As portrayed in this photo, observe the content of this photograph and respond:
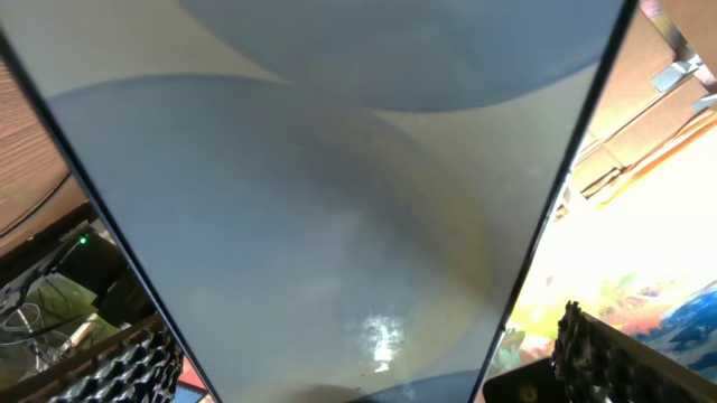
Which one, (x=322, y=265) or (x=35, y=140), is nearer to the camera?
(x=322, y=265)

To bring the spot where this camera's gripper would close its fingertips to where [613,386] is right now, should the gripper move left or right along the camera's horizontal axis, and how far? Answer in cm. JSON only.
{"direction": "right", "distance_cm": 5.1}

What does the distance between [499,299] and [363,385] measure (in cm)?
4.8

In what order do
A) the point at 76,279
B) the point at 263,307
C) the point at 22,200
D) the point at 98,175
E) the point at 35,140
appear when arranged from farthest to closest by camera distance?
the point at 76,279 → the point at 22,200 → the point at 35,140 → the point at 263,307 → the point at 98,175

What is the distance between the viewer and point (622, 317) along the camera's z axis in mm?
1197

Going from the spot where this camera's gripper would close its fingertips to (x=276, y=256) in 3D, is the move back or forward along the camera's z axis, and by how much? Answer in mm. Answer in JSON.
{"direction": "back", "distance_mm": 21}

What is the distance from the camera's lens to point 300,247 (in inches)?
2.89

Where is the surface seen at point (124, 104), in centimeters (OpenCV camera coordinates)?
(-3.6, -1.5, 5.5)

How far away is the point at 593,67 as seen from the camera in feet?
0.183

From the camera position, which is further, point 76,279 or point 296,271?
point 76,279

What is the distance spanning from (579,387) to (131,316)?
0.488 metres

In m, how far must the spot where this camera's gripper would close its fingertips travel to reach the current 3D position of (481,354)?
0.035

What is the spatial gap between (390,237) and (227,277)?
0.035m

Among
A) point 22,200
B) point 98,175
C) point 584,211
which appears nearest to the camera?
point 98,175

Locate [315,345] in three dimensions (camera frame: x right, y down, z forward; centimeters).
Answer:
(-1.1, 3.6, 9.2)

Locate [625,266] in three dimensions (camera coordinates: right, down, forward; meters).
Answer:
(0.808, 0.197, 1.094)

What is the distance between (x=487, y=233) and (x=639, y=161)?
3.525 ft

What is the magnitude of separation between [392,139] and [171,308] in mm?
61

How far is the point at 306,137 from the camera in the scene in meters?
0.060

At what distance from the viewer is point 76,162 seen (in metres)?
0.059

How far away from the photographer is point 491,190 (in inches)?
2.68

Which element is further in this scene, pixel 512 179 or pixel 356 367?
pixel 356 367

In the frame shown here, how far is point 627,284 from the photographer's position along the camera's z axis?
44.44 inches

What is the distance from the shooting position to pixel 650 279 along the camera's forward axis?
1107 millimetres

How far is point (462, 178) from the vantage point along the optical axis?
2.61 inches

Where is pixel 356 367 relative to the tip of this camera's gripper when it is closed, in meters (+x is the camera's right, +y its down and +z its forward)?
(0.000, 0.011, 0.004)

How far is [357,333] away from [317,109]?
58mm
